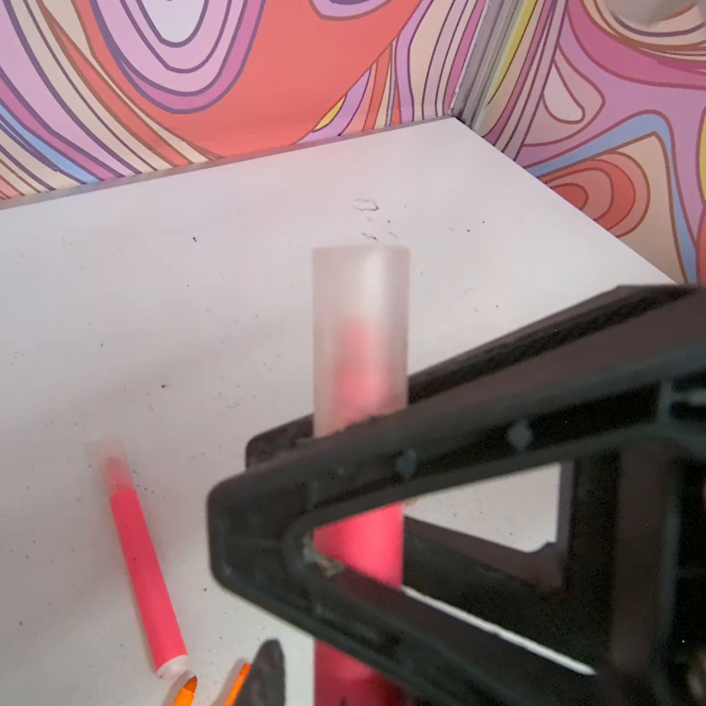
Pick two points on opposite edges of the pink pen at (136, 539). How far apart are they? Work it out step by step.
Real size ~ 13.8 cm
Edge pixels: (109, 440), (175, 676)
Size in pixels = sqrt((175 - 109)**2 + (676 - 440)**2) = 245 px
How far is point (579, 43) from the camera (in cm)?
66.0
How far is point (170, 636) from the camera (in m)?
0.262
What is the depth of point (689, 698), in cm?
6.2
